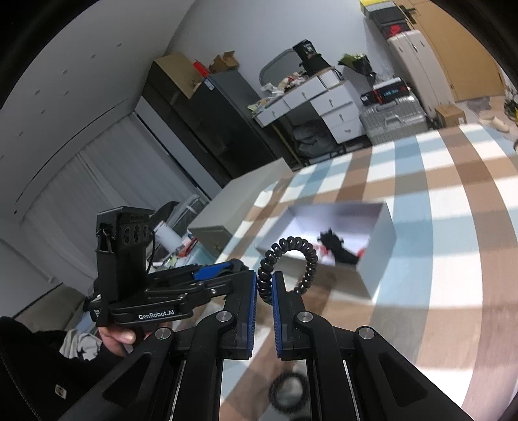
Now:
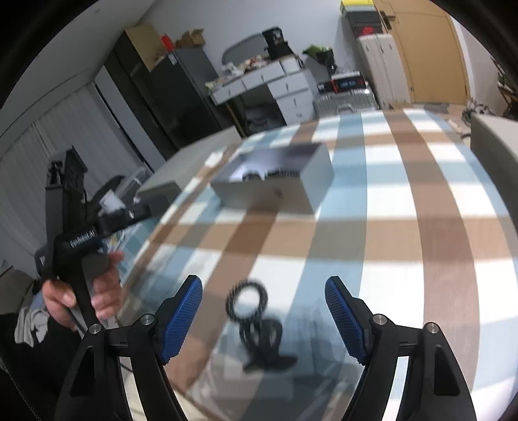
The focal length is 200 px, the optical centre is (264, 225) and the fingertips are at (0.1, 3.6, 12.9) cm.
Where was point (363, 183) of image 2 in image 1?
[429, 251]
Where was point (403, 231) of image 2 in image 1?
[465, 325]
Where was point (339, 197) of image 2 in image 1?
[401, 272]
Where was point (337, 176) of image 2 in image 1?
[399, 238]
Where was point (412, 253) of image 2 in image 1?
[468, 356]
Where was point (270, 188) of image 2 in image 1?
[323, 272]
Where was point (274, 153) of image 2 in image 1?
[326, 210]
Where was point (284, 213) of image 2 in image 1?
[339, 292]
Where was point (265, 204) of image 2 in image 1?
[318, 281]
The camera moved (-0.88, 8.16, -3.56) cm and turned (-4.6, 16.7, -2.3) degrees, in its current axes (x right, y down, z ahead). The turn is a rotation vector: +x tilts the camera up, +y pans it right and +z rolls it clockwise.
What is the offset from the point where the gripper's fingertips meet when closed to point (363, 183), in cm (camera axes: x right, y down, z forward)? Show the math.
Same point in image 1: (429, 251)
Lens distortion: too large to triangulate
Depth by eye ~ 25.9 cm
Right of the camera ~ 14.2 cm
Down from the camera ~ -6.0 cm
Offset = (right, down, depth) - fingertips = (14.2, -6.0, 25.9) - (0.1, 3.6, 12.9) = (14.1, -9.6, 13.0) cm
Between the fingers? no
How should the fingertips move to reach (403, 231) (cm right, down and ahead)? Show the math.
Same point in image 1: (465, 325)
Lens distortion: too large to triangulate
Depth by eye ~ 18.0 cm
Right of the camera ~ 15.1 cm
Down from the camera ~ 0.7 cm
Offset = (right, down, depth) - fingertips = (15.1, 0.7, 18.0) - (0.1, 3.6, 12.9) = (15.0, -2.9, 5.1) cm
Between the fingers? no
